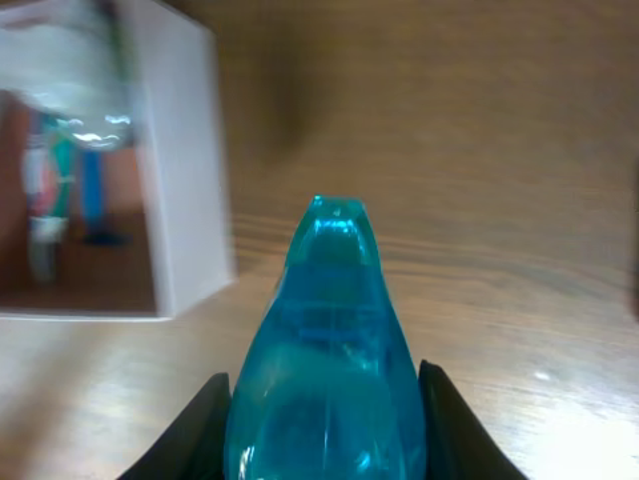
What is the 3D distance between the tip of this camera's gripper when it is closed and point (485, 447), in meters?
0.043

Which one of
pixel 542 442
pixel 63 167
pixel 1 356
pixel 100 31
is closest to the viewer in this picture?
pixel 100 31

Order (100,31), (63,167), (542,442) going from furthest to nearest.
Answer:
1. (63,167)
2. (542,442)
3. (100,31)

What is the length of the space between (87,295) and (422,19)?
1.056 ft

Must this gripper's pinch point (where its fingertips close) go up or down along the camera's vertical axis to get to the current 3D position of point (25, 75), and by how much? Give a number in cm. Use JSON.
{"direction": "up", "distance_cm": 11.0}

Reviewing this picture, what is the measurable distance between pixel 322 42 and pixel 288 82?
35 millimetres

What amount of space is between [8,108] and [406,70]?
1.079 ft

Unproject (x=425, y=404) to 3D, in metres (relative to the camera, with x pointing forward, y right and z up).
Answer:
(0.072, 0.017, -0.027)

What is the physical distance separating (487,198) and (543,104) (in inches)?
2.55

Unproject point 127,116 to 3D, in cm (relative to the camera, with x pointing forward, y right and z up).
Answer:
(23.7, -10.8, 6.9)

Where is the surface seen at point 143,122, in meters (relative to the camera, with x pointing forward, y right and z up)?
(0.237, -0.099, 0.066)

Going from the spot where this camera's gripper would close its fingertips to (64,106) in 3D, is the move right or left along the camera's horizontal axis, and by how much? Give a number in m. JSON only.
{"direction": "left", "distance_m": 0.124}

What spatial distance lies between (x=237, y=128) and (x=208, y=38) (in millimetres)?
69

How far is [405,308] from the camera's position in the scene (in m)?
0.315

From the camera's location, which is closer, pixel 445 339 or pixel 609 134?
pixel 609 134

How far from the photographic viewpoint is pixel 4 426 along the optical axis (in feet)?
1.461

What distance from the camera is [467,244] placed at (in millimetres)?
296

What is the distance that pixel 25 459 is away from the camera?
1.463 feet

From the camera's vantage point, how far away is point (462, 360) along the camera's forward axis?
31.2 cm

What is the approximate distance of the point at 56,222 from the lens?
35.8 centimetres

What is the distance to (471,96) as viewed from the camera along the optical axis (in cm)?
28.0

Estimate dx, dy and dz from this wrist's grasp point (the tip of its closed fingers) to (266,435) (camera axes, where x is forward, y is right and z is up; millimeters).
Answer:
(-28, -4, 4)

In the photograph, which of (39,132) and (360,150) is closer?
(360,150)

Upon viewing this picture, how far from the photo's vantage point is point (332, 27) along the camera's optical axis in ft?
0.958

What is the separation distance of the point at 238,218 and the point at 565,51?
0.241 meters

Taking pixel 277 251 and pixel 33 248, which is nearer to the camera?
pixel 277 251

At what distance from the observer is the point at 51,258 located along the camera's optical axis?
0.374 meters
